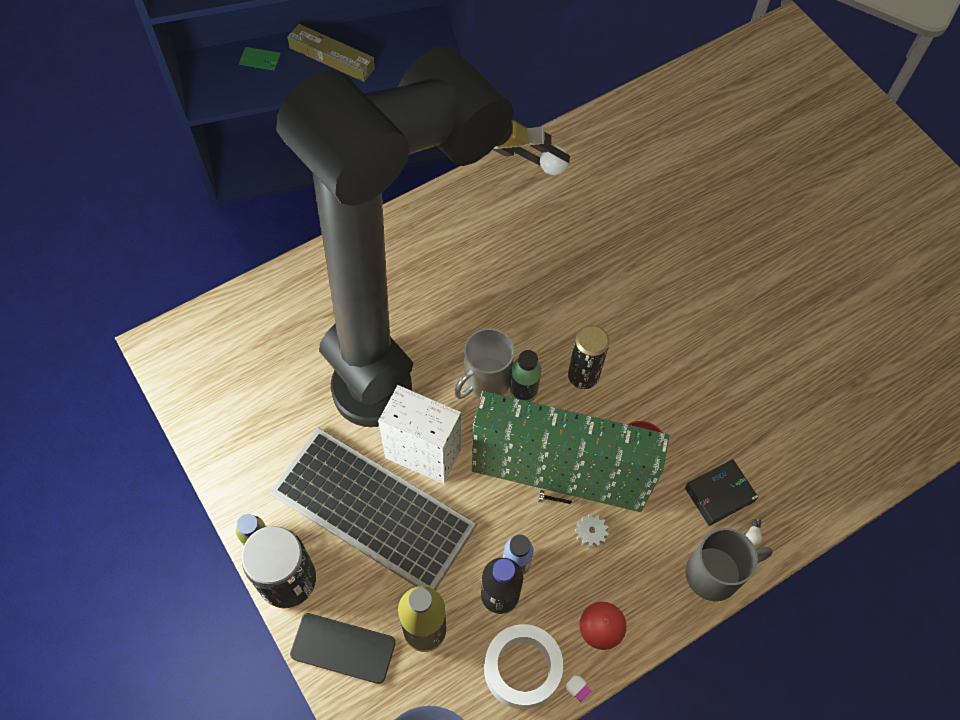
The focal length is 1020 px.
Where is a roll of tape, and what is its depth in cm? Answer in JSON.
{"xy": [540, 643], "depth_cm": 146.3}
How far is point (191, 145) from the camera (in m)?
2.375
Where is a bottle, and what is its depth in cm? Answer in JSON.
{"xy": [520, 551], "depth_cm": 146.3}
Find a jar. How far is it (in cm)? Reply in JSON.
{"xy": [278, 567], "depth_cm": 140.4}
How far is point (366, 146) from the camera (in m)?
1.052
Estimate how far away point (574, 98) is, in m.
2.773
